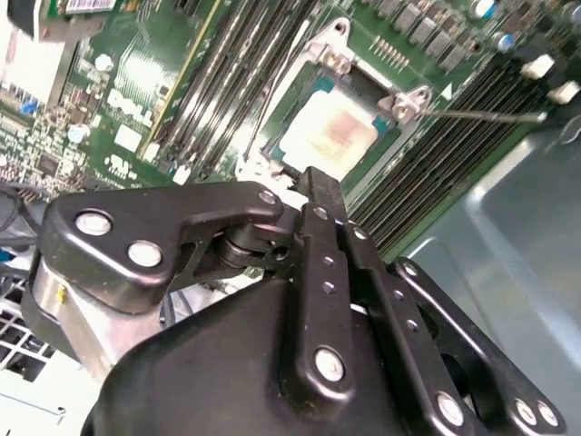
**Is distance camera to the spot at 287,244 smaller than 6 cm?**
No

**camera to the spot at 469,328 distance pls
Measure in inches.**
Around 4.1 in

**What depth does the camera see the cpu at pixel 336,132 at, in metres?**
Around 0.195 m

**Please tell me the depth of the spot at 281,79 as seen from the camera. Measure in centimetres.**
Around 18.8 cm

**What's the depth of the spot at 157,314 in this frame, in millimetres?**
Around 73 mm

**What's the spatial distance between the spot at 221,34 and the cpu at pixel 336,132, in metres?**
Around 0.076 m

